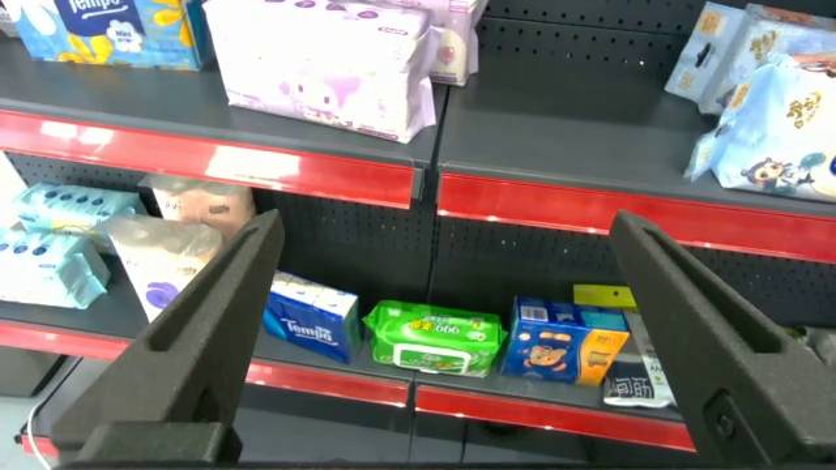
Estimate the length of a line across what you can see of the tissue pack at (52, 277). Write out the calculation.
Actual span ≈ 11.6 cm
Edge pixels: (50, 305), (56, 234)
Span in the image = sqrt((56 - 50)^2 + (305 - 234)^2) = 71 px
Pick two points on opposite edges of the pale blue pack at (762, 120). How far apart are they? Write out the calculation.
Actual span ≈ 10.6 cm
Edge pixels: (760, 191), (764, 66)
Span in the image = sqrt((764 - 760)^2 + (191 - 66)^2) = 125 px
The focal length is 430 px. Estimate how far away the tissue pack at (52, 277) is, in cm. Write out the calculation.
Distance = focal length * actual span / span in the image = 430 * 11.6 / 71 = 70.3 cm
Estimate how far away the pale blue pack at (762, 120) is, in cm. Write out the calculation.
Distance = focal length * actual span / span in the image = 430 * 10.6 / 125 = 36.5 cm
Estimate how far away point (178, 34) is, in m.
0.467
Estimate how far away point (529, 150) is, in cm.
41.2
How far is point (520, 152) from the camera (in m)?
0.408
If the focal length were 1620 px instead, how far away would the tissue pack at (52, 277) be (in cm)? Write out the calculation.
Distance = focal length * actual span / span in the image = 1620 * 11.6 / 71 = 264.7 cm
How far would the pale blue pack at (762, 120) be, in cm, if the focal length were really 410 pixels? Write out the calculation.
Distance = focal length * actual span / span in the image = 410 * 10.6 / 125 = 34.8 cm
